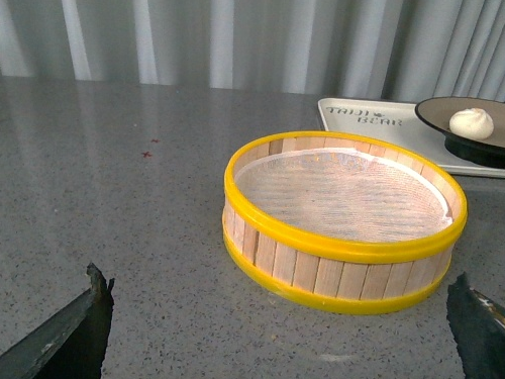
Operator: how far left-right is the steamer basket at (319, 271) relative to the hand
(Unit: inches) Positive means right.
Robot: 2.0
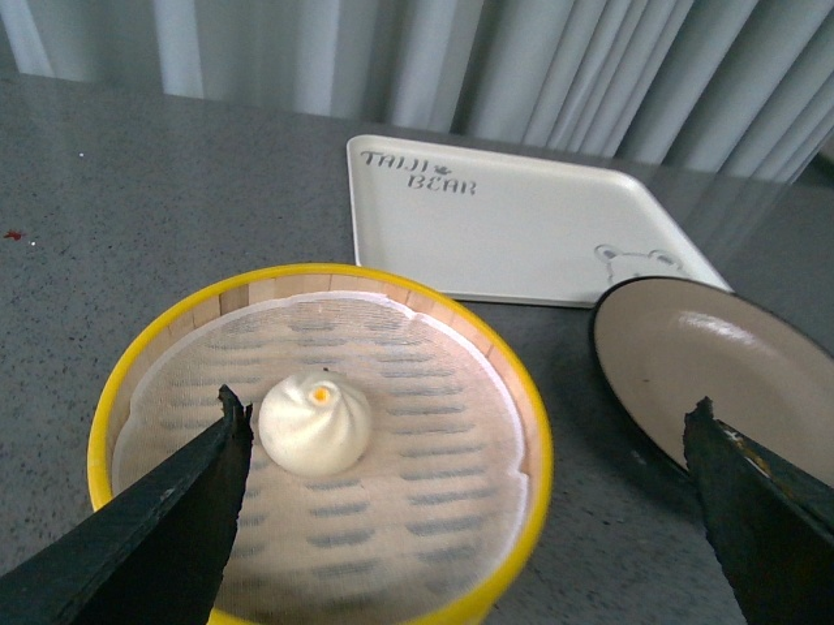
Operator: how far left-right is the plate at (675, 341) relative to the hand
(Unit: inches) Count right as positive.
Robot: 8.0
